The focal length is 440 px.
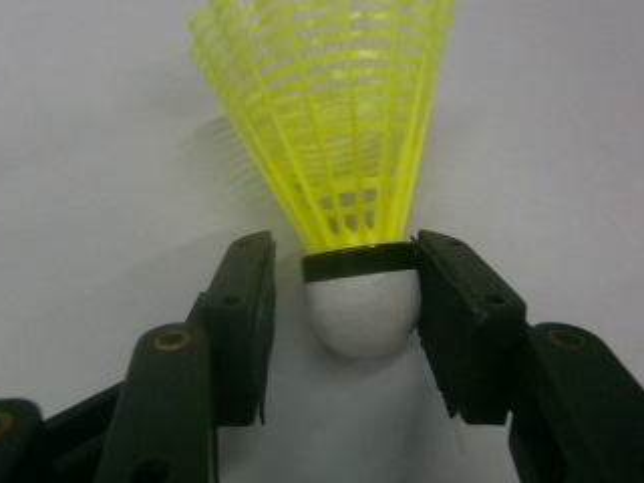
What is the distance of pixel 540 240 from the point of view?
13.5 cm

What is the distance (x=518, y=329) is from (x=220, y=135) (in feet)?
0.321

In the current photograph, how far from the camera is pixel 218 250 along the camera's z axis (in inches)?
4.52

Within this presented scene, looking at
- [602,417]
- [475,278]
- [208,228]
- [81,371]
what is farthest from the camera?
[208,228]

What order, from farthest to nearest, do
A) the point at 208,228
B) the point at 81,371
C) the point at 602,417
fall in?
the point at 208,228 > the point at 81,371 > the point at 602,417

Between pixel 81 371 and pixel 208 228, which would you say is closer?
pixel 81 371

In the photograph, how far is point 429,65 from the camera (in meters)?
0.096

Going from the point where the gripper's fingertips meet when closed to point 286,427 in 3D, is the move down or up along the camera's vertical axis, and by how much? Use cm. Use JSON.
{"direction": "down", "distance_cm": 3.5}

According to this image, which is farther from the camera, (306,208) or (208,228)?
(208,228)

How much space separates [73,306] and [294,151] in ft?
0.214

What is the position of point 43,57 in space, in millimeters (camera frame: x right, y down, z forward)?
(-87, -57, 131)

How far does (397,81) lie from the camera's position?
0.094 metres

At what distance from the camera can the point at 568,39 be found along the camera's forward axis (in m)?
0.179

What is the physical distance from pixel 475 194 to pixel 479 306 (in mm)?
77

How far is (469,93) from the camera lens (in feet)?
0.514

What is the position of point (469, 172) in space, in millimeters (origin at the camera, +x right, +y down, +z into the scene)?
(47, -22, 141)

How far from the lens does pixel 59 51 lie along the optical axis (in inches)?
5.22

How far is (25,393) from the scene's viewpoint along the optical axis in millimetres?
93

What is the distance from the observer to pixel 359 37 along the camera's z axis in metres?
0.090

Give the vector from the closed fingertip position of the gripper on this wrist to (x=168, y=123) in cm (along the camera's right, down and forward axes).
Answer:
(-5.1, -4.3, 1.5)

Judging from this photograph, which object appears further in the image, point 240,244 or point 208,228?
point 208,228

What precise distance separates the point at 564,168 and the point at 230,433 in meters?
0.133

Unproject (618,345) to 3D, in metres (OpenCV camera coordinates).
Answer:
(0.082, 0.029, 0.124)

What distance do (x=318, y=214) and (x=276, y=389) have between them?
43 millimetres

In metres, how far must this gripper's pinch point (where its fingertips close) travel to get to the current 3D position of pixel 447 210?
0.042

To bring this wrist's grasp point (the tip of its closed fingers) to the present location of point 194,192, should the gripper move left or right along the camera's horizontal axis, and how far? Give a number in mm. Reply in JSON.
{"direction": "left", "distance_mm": 40}

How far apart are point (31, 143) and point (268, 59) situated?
0.250 ft
